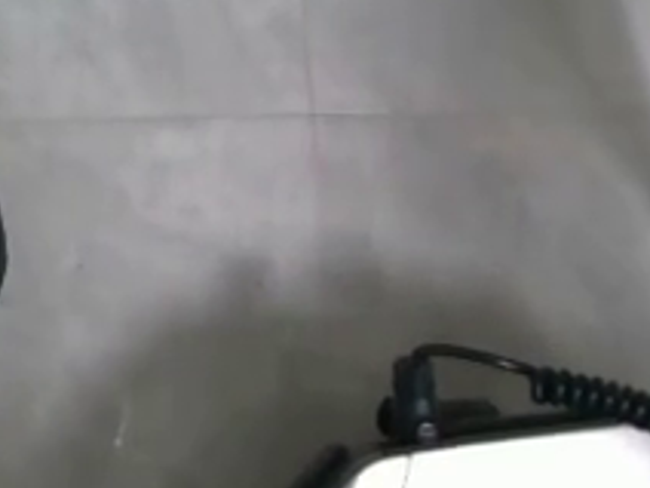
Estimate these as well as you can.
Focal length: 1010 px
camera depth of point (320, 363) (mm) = 797
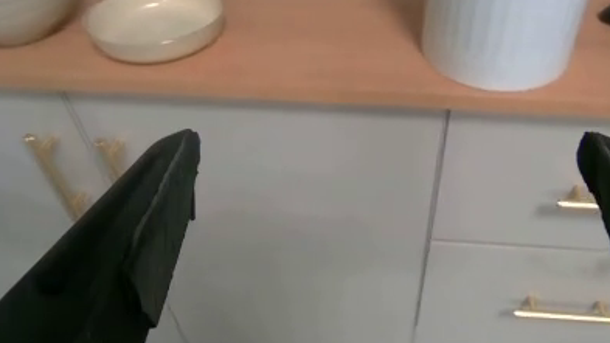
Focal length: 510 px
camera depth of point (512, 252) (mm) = 600
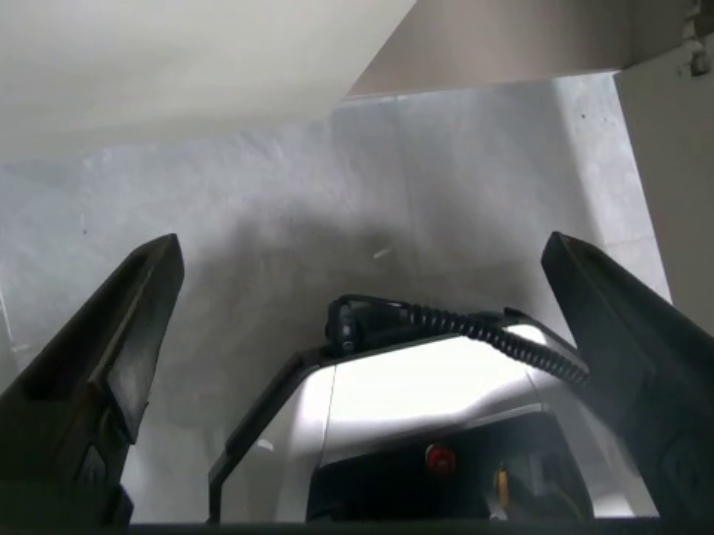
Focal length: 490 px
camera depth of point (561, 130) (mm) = 752
